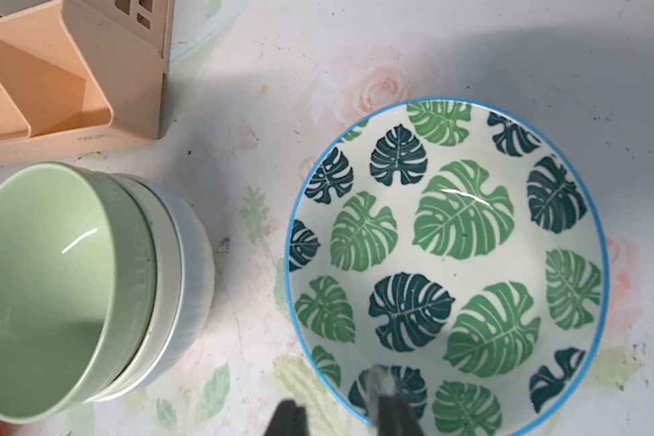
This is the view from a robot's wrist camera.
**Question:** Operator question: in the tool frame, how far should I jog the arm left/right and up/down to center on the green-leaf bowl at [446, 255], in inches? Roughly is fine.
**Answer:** 2in right, 2in down.

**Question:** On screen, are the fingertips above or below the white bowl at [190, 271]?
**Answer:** Below.

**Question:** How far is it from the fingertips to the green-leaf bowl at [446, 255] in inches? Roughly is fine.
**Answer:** 6in.

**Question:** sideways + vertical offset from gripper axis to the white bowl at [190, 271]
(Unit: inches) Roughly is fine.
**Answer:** 3in left, 3in down.

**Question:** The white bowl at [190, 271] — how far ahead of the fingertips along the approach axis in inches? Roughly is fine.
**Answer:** 5in.

